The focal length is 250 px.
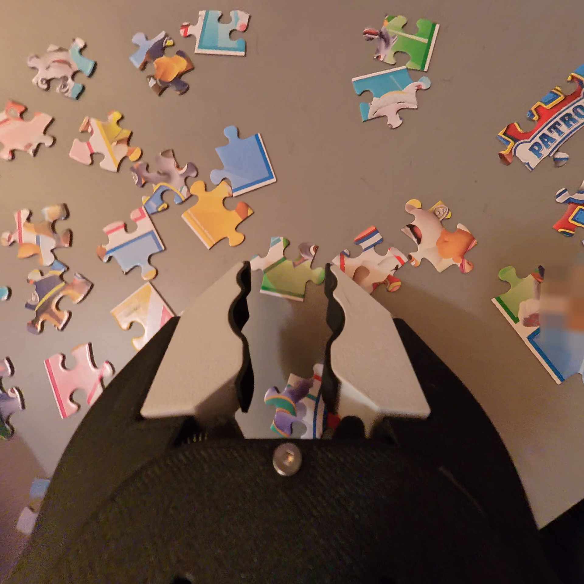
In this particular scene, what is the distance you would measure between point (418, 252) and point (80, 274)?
23.3cm

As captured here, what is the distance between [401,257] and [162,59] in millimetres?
224

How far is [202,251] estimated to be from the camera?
0.170m

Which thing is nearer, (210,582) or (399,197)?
(210,582)

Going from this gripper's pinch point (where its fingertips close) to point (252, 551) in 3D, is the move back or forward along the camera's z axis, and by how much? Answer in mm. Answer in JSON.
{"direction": "back", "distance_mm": 114}

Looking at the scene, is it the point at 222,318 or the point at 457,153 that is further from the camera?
the point at 457,153

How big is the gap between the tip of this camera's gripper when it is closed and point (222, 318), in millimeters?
70

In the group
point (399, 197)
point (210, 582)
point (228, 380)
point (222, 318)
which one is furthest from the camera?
point (399, 197)

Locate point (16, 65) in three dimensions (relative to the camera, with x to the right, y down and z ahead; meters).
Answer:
(-0.210, -0.173, 0.186)

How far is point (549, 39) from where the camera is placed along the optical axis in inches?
6.65

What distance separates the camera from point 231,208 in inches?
6.75

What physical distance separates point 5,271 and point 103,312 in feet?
0.262

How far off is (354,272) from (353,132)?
0.099m

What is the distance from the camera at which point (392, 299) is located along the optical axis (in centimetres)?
16.1

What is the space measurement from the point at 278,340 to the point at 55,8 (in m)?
0.305

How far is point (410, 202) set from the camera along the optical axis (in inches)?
6.50

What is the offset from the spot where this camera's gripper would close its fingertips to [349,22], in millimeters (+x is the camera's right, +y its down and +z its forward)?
(42, -180, 25)

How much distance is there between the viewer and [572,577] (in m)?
0.157

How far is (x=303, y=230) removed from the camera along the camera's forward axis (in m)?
0.168

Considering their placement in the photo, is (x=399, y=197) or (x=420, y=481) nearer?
(x=420, y=481)

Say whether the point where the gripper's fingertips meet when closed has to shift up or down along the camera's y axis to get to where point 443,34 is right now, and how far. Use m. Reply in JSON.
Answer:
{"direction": "up", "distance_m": 0.167}

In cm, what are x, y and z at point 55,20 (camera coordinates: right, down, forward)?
(-18.1, -20.8, 18.8)

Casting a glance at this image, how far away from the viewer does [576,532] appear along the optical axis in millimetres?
153

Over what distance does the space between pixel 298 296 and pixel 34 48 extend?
276mm

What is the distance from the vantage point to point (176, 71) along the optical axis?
17.9 cm

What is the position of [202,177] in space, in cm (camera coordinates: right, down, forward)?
(-6.4, -8.1, 17.4)

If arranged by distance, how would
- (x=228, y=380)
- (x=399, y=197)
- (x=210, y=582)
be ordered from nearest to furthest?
(x=210, y=582), (x=228, y=380), (x=399, y=197)
